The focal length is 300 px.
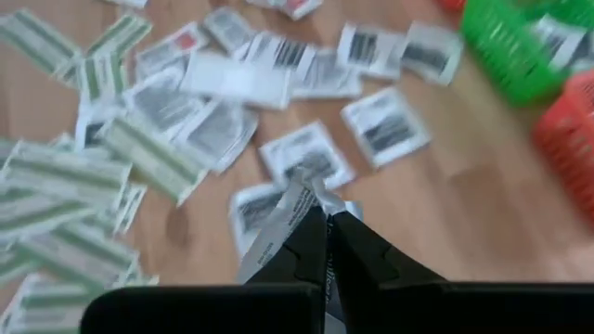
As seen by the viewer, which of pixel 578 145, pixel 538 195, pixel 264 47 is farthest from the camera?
pixel 264 47

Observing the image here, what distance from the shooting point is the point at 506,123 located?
23.8 centimetres

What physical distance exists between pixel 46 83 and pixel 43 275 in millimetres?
160

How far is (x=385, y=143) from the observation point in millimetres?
232

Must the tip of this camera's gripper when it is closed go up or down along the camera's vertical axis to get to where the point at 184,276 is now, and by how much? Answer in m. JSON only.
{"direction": "down", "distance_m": 0.054}

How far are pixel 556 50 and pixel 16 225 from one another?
16.99 inches

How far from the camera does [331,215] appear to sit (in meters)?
0.10

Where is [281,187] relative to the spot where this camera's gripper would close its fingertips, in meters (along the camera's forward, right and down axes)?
(0.111, -0.026, -0.004)

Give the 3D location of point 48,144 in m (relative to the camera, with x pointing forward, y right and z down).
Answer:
(0.230, -0.196, -0.018)

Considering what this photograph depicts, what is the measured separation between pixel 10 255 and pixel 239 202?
16.0 cm

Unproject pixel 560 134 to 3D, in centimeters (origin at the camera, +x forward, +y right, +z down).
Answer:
(20.3, 17.5, -2.3)

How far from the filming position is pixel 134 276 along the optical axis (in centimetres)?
20.0

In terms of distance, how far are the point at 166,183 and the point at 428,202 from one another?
19.1 cm

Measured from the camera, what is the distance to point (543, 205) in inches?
8.45

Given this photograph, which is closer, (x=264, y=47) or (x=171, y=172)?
(x=171, y=172)

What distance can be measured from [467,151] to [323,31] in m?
0.16

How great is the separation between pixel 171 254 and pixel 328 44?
0.697ft

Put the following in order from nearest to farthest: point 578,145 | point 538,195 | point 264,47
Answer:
point 578,145, point 538,195, point 264,47

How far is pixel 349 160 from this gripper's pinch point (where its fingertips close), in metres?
0.12

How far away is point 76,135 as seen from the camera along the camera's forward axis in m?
0.23

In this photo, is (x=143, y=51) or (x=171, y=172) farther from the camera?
(x=143, y=51)

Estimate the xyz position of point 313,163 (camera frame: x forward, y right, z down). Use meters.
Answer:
(0.227, 0.008, -0.003)

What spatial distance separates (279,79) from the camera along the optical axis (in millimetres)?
252

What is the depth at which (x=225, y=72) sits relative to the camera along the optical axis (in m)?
0.26

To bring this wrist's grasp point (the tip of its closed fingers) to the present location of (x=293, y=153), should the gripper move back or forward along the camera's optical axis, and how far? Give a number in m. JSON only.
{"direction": "forward", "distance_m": 0.121}

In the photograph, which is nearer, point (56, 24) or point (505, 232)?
point (505, 232)

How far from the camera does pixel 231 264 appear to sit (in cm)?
20.2
